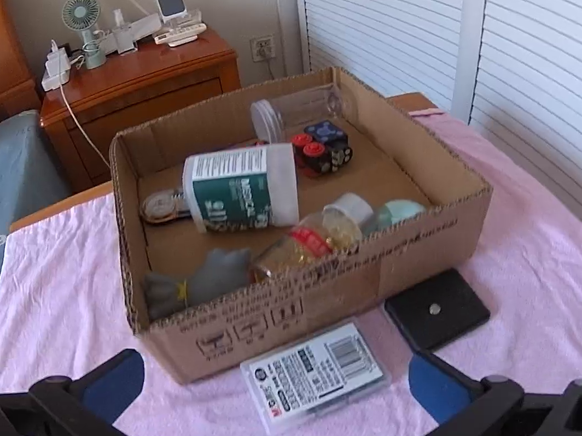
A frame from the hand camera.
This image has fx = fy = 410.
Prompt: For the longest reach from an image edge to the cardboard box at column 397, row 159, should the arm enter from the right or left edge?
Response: left

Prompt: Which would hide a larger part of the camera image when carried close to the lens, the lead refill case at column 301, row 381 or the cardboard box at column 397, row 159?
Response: the cardboard box

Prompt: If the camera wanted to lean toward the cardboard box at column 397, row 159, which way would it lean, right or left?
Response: right

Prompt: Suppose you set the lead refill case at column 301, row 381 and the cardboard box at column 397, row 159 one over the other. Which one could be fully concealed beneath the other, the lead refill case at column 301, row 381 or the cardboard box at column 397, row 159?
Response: the lead refill case

